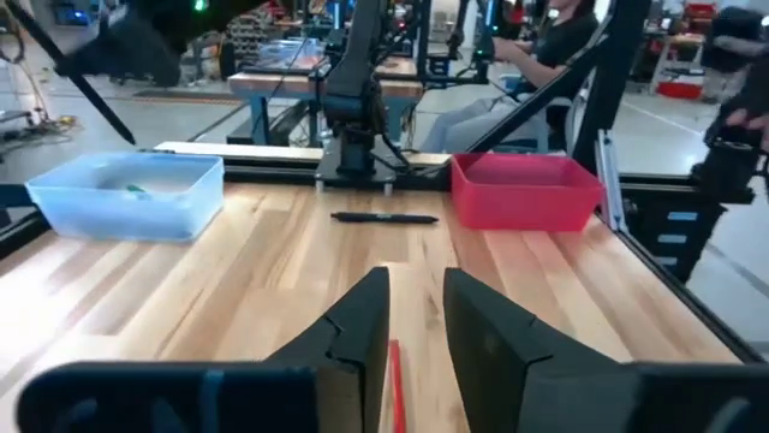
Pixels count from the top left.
the on-screen vertical direction for getting the black pen at [345, 217] to the red pencil at [399, 409] is down
The black pen at [345, 217] is out of line with the gripper, and to fix that it must be moved in the image to the right.
the depth move for the black pen at [345, 217] to reach the red pencil at [399, 409], relative to the camera, is closer
